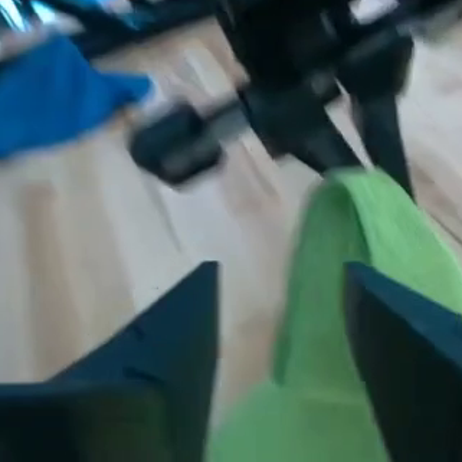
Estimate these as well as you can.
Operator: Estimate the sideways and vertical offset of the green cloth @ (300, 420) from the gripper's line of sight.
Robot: right by 1.8 cm, down by 15.2 cm
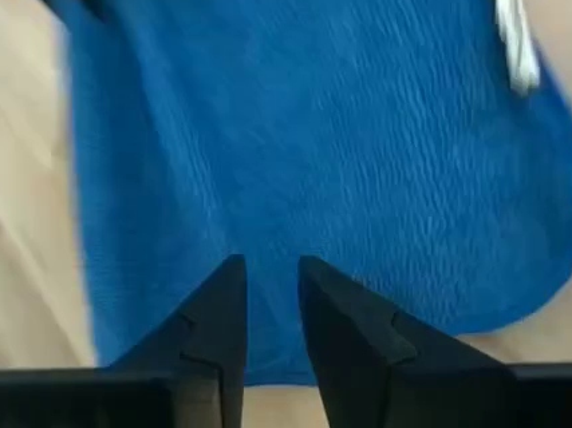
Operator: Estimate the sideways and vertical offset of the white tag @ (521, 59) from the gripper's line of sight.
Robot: right by 6.3 cm, up by 5.0 cm
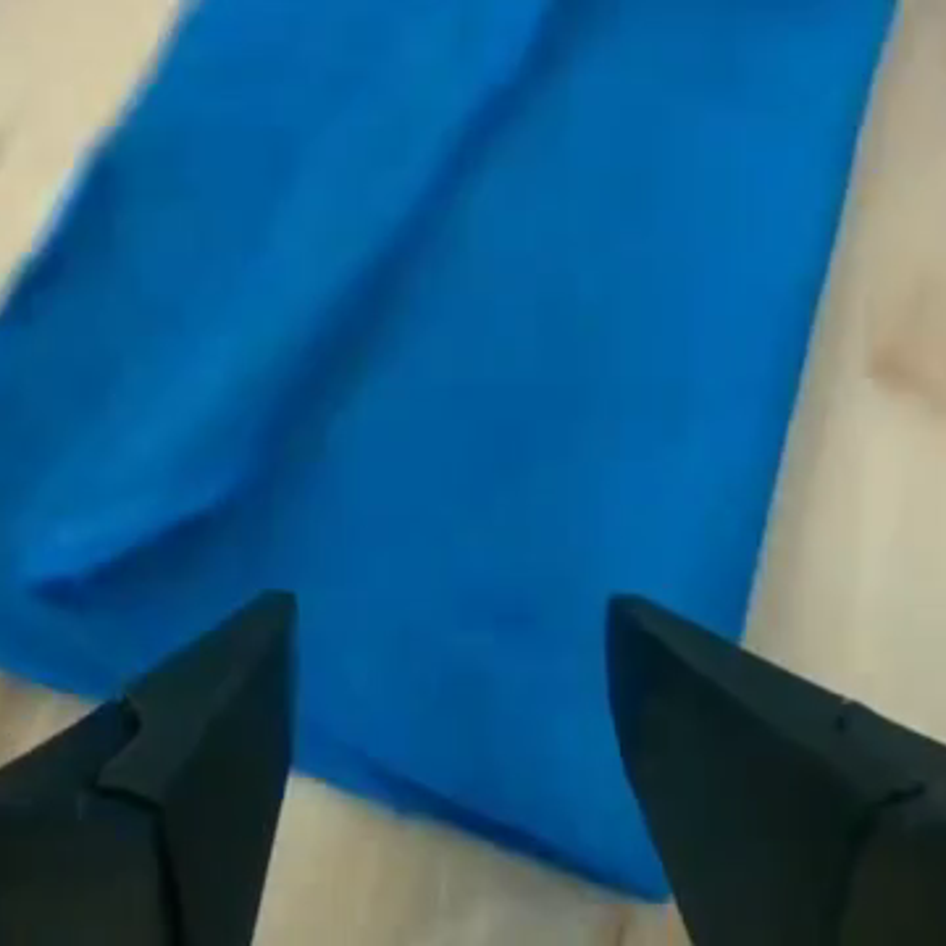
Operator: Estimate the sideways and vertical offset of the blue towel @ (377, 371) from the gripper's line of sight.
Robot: left by 1.0 cm, up by 2.0 cm
